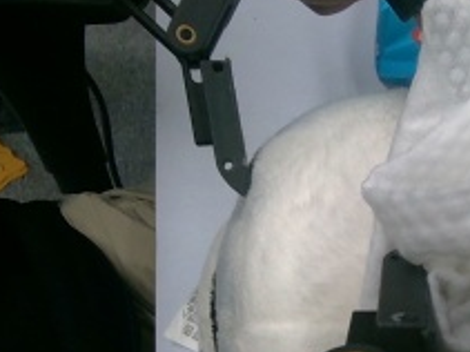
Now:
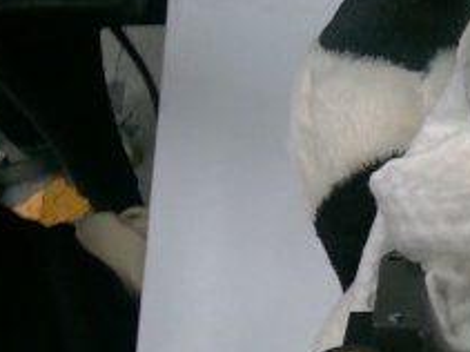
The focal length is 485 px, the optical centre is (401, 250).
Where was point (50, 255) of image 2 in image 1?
[45, 234]
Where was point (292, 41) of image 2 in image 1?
[277, 48]
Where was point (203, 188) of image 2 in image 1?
[202, 184]
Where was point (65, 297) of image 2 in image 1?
[65, 274]
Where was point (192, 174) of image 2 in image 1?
[191, 171]
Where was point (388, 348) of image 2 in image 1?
on the gripper
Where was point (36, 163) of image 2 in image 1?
out of view
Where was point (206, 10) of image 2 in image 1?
hidden
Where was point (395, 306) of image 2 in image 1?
on the gripper
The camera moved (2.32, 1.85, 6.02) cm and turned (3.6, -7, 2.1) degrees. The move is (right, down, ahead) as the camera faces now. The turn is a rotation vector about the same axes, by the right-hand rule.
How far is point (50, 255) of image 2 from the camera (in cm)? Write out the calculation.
Same point in image 1: (45, 234)
Lens distortion: small
Without the rotation = (45, 234) rotated by (-3.6, 7, -2.1) degrees = (129, 276)
Disparity in x = 129 - 50 = 79 px
Pixels from centre = 129 - 401 = -272 px
Depth = (focal length * move right - pixels from centre * move ahead) / disparity = (485 * 2.32 - (-272) * 6.02) / 79 = (1125.2 - (-1637.44)) / 79 = 2762.64 / 79 = 35.0 cm
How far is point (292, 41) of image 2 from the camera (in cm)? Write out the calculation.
Same point in image 1: (277, 48)
Lens distortion: small
Without the rotation = (277, 48) rotated by (-3.6, 7, -2.1) degrees = (334, 91)
Disparity in y = 91 - 41 = 50 px
Pixels from centre = 91 - 250 = -159 px
Depth = (focal length * move down - pixels from centre * move ahead) / disparity = (485 * 1.85 - (-159) * 6.02) / 50 = (897.25 - (-957.18)) / 50 = 1854.43 / 50 = 37.1 cm
